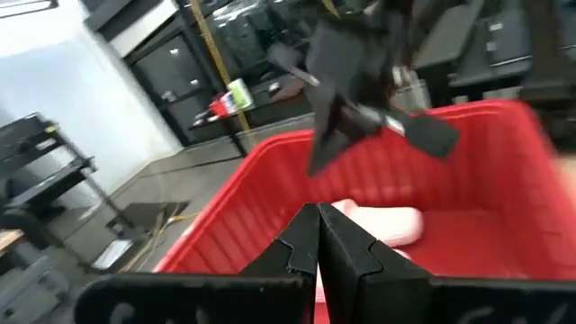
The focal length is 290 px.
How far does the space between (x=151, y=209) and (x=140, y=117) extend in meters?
1.78

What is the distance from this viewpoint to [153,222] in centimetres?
318.0

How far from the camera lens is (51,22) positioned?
3598 mm

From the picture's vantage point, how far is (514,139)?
36.4cm

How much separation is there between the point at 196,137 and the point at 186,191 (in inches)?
65.24

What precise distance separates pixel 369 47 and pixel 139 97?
5.05m

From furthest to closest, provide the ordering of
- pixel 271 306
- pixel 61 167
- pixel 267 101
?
1. pixel 61 167
2. pixel 267 101
3. pixel 271 306

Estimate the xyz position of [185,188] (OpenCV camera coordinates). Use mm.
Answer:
(-1305, 292, 3623)

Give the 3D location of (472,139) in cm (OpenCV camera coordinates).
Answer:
(28.0, -3.9, 44.5)

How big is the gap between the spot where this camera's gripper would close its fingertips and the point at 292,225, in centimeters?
2.8

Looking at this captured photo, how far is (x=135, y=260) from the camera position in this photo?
2681mm

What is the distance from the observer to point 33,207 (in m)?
2.31

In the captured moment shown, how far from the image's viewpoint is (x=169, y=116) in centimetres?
490.8

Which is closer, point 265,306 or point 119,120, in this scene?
point 265,306

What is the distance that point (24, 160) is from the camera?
7.709 feet

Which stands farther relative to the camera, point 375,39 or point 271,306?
point 375,39

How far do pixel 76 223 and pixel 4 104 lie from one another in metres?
1.57

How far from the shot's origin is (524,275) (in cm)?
38.9

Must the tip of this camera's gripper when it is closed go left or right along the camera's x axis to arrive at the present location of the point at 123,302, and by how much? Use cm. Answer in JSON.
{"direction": "left", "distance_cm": 3.1}

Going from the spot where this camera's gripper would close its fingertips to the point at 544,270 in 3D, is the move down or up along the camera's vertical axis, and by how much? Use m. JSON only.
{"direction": "down", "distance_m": 0.093}

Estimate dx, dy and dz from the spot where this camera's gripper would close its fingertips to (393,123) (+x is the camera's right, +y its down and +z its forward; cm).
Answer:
(7.9, -5.5, 14.2)

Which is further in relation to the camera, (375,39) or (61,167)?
(61,167)

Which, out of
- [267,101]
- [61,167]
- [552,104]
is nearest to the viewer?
[552,104]

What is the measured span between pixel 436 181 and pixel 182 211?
9.893 ft

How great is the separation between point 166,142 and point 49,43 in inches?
76.93

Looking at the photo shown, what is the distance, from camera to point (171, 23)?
3903 millimetres

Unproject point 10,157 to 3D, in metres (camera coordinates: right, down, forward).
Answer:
(-2.207, -0.064, 2.272)
